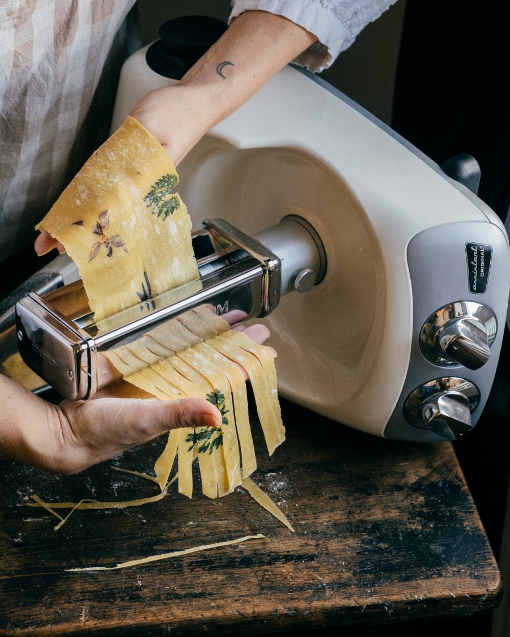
**Question:** need width of the mixer logo badge
**Answer:** 1.7 centimetres.

**Question:** I need the width of the chrome knob dial at column 459, row 335.
**Answer:** 6.1 centimetres.

**Question:** Please tell me how long the mixer logo badge is.
**Answer:** 3.9 centimetres.

**Question:** Looking at the picture, what's the actual width of the pale yellow dough at column 125, row 224?
**Answer:** 13.1 centimetres.

**Question:** How long is the cut pasta strip at column 173, row 554 in reality?
**Answer:** 15.5 centimetres.

**Question:** So how far away from us is the cut pasta strip at column 173, row 554 in this picture?
**Answer:** 84.0 centimetres.

**Question:** Any idea how far the pale yellow dough at column 125, row 224 is from the mixer logo badge at column 478, row 266?
**Answer:** 27.2 centimetres.

